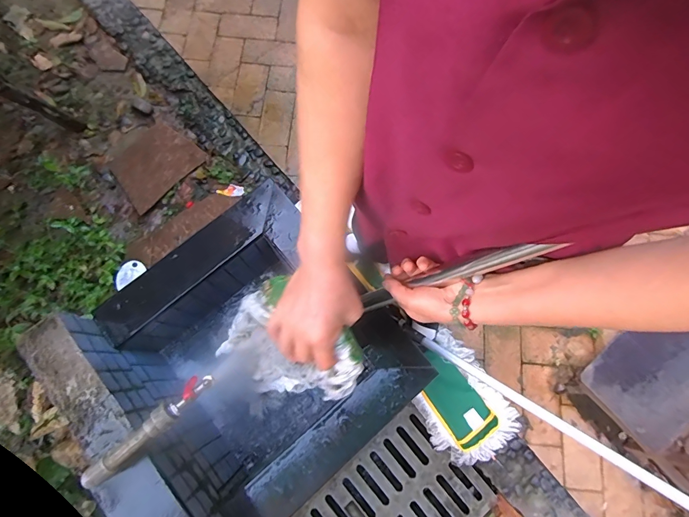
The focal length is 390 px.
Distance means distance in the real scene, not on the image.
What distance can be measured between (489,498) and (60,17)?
231.8 centimetres

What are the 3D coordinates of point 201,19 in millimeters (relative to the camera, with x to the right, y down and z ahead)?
(-562, -942, 1529)

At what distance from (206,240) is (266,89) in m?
0.75

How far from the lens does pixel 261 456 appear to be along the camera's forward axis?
1053mm

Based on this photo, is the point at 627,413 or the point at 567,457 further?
the point at 567,457

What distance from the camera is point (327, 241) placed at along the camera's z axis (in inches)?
14.74

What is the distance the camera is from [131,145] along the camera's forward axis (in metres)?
1.41

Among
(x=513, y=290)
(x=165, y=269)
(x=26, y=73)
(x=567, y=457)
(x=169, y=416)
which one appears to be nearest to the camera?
(x=513, y=290)

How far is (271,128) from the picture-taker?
1.40 m

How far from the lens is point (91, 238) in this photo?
1.26 m

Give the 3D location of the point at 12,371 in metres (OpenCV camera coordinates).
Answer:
(-0.981, 0.335, 1.149)

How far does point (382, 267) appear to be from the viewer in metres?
1.26

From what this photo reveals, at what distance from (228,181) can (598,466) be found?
1.47 meters

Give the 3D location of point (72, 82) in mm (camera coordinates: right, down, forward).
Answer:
(-1021, -659, 1454)

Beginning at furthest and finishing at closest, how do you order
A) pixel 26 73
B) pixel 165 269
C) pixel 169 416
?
pixel 26 73
pixel 165 269
pixel 169 416

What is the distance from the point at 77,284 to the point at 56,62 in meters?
0.90

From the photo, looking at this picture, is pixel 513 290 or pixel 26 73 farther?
pixel 26 73

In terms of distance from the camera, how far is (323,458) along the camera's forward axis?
0.83m

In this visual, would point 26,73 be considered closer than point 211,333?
No

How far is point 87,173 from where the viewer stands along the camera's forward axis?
1.33 metres

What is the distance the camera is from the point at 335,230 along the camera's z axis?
0.37m

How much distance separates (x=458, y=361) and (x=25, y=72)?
1.82 meters

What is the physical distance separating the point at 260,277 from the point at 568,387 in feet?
3.24
